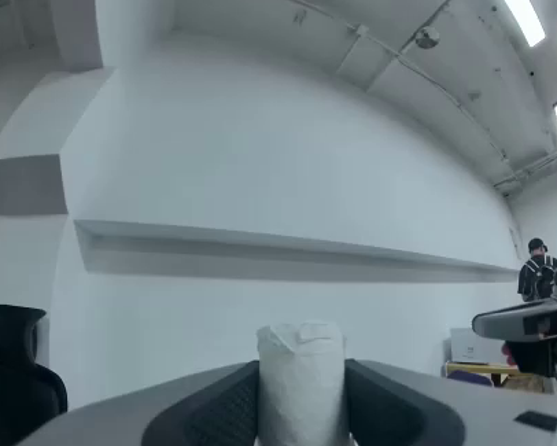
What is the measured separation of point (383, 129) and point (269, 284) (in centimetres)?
145.2

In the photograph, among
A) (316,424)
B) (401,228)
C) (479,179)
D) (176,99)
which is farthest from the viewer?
(479,179)

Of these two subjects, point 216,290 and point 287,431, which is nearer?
point 287,431

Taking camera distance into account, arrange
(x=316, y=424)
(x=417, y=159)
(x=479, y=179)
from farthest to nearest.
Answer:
(x=479, y=179)
(x=417, y=159)
(x=316, y=424)

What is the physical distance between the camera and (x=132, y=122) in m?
0.795

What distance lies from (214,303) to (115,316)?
384 millimetres

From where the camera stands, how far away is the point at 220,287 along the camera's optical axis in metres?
0.785

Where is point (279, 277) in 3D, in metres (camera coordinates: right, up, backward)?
(0.002, -0.239, -0.882)

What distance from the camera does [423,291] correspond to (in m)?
1.161

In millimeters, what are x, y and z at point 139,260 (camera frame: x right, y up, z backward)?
(-548, -126, -728)

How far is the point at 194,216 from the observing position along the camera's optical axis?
0.710m

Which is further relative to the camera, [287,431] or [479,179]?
[479,179]

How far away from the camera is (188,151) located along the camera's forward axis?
32.14 inches

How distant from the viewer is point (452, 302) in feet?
4.061

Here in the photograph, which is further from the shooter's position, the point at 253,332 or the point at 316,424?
the point at 253,332

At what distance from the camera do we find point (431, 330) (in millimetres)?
1054

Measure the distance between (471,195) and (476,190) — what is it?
38.1 centimetres

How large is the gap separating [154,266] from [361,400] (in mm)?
858

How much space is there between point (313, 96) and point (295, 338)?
1545 mm

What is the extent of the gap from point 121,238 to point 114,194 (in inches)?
7.53

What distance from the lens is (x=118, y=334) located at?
23.10 inches

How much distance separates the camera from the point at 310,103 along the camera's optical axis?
1.260 m

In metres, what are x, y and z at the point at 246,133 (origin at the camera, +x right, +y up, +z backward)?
(-0.151, 0.418, -0.959)
